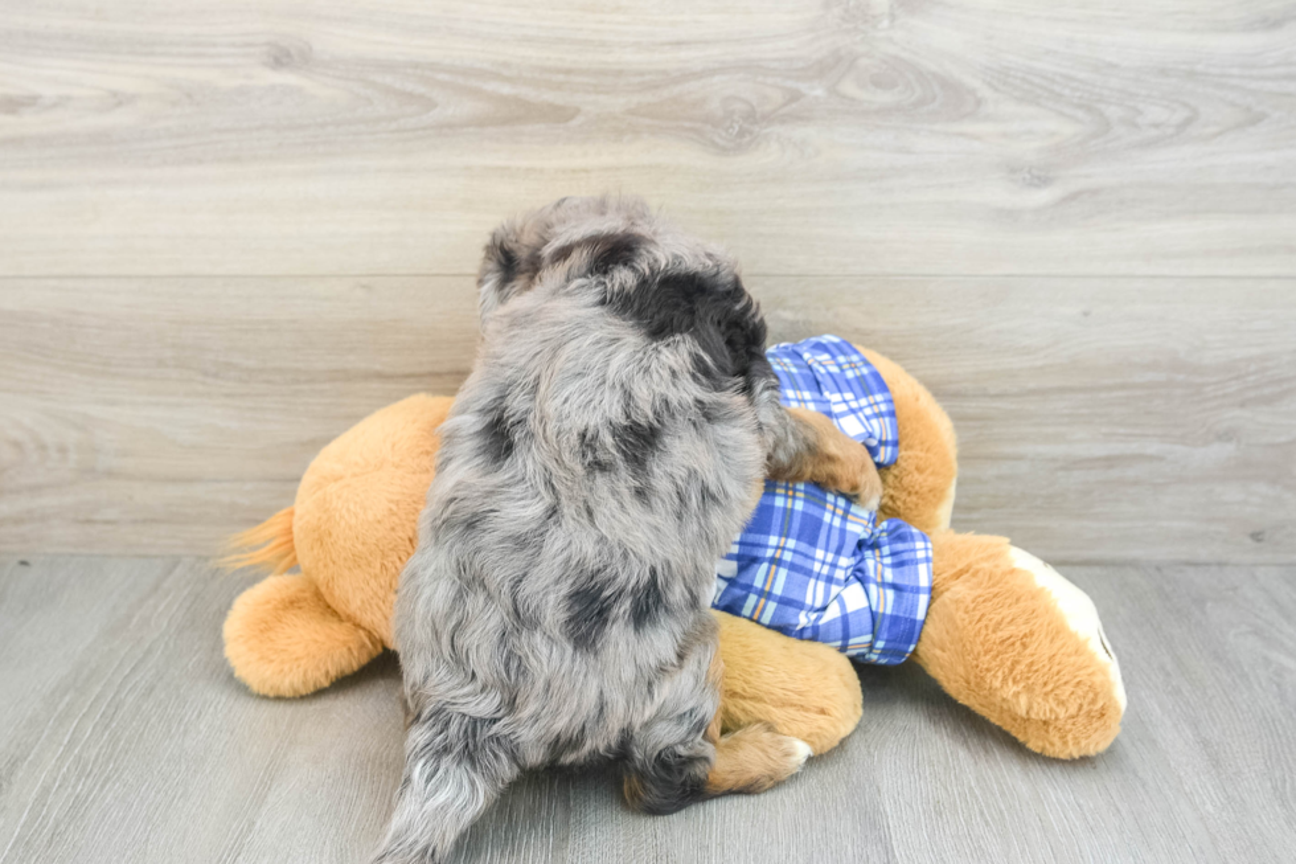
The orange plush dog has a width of 180mm.
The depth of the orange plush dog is 509mm.
